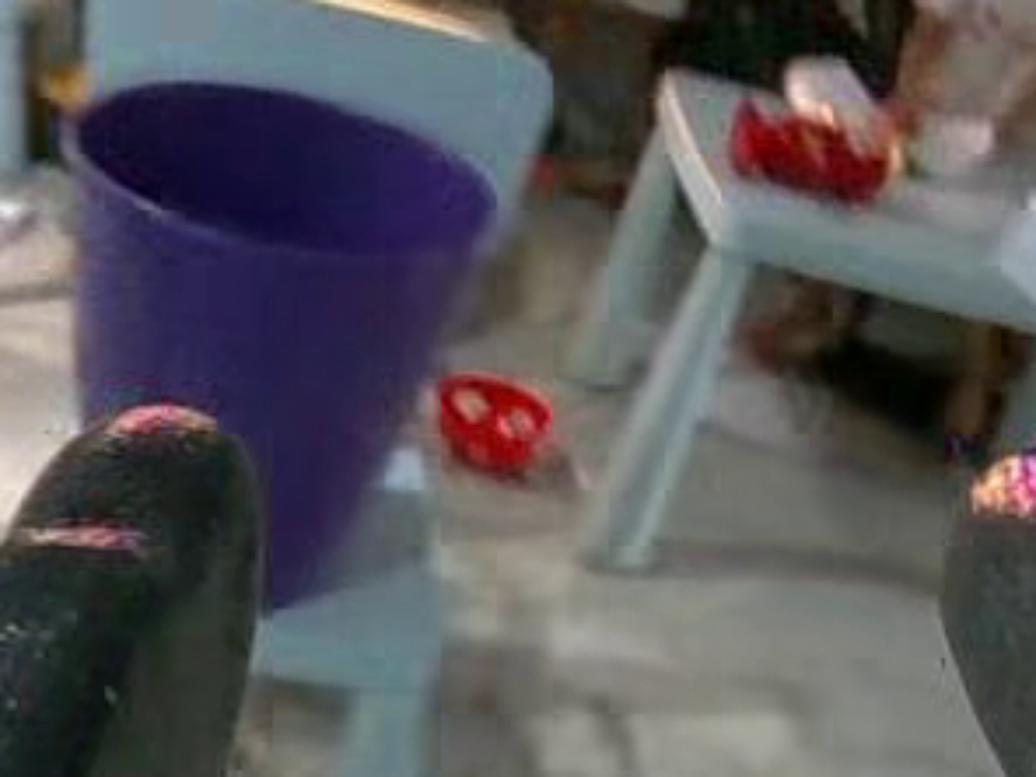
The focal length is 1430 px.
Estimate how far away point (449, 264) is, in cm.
88.0
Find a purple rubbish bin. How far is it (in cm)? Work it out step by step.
Position in the image: (222, 316)
Opposite edges: (83, 259), (414, 401)
Size in pixels = sqrt((414 - 83)^2 + (401 - 259)^2) = 360 px
Actual size: about 22.3 cm
Distance from the camera = focal length * actual size / size in pixels = 1430 * 22.3 / 360 = 88.6 cm
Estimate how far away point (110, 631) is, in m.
0.07
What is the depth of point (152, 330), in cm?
87.5
